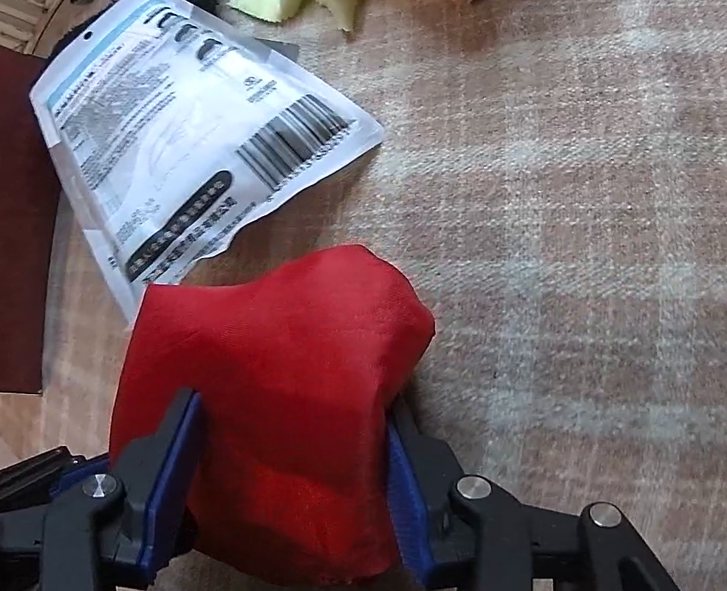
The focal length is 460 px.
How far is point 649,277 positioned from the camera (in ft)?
0.372

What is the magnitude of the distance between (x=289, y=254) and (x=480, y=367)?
89 mm

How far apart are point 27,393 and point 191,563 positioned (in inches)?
8.59

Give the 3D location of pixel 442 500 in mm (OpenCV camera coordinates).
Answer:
(16, 37, 77)

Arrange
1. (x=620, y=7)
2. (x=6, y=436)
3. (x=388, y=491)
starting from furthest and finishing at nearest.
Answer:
1. (x=6, y=436)
2. (x=620, y=7)
3. (x=388, y=491)

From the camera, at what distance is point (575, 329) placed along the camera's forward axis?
0.123 m

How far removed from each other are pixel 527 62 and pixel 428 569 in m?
0.153

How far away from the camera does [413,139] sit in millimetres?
159

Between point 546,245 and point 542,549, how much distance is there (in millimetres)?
89

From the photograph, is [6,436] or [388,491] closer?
[388,491]

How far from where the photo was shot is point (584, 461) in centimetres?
11.6

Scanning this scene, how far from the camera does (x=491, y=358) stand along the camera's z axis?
0.445ft

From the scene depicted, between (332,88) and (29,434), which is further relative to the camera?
(29,434)

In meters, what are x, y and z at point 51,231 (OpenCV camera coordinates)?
(-0.263, -0.054, 0.320)

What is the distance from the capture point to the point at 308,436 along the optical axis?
0.106 metres

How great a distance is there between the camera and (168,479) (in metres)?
0.079

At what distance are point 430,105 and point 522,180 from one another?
0.153 feet

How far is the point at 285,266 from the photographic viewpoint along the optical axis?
0.123m

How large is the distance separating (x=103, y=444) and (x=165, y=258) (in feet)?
0.509

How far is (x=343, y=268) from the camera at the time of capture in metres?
0.115

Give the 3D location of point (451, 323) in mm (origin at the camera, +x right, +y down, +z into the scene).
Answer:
(28, 9, 144)

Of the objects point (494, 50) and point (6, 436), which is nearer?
point (494, 50)

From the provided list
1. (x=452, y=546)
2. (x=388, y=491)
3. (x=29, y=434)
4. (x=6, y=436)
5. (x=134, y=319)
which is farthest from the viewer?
(x=6, y=436)
